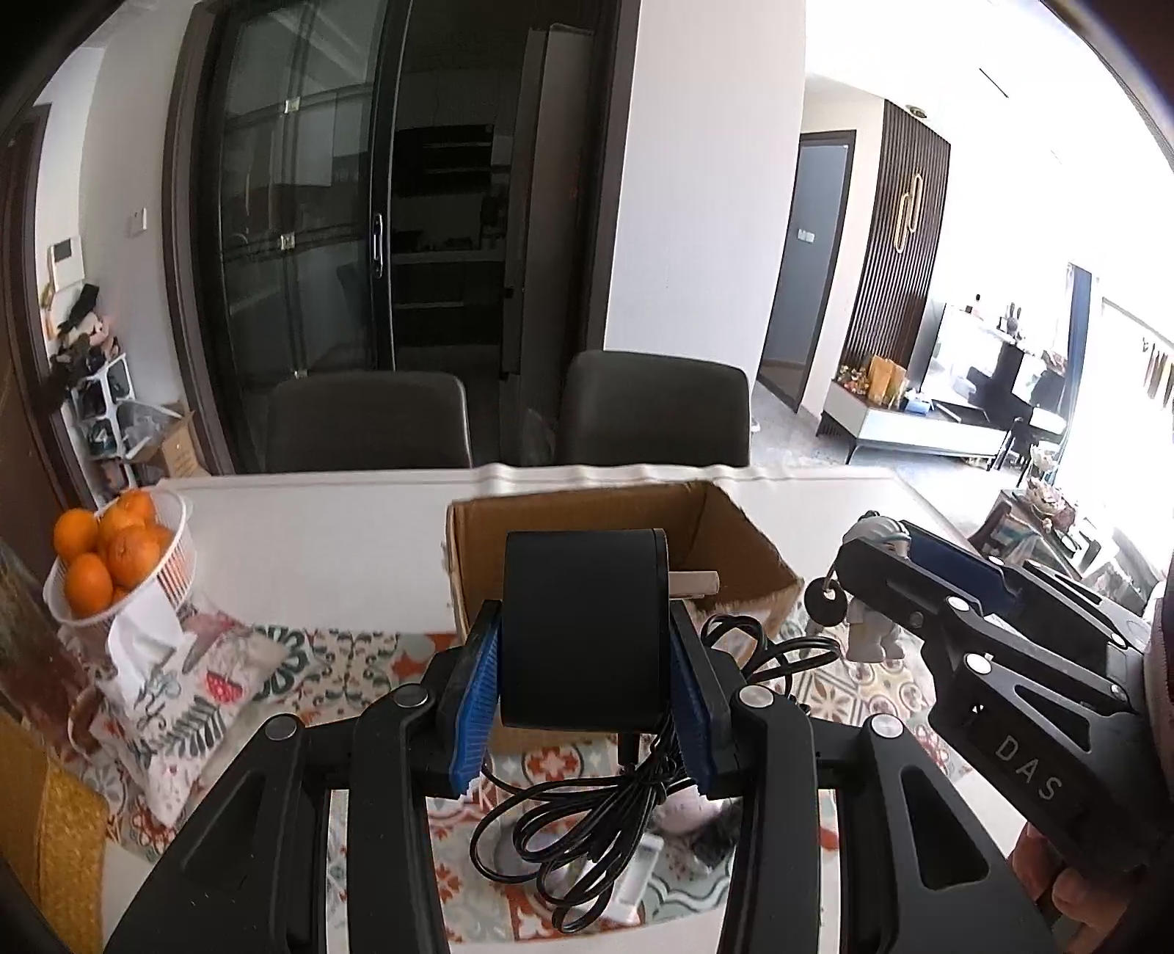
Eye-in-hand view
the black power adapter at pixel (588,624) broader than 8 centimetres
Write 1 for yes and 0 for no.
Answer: 0
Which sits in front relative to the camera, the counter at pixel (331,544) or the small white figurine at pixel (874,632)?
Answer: the small white figurine
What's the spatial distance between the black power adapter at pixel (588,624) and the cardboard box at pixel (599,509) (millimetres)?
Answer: 280 millimetres
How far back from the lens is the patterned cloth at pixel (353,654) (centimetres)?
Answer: 38.2 centimetres
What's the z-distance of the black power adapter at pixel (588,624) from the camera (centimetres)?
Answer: 10.3 centimetres
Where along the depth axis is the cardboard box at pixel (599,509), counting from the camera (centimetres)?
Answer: 38.2 centimetres
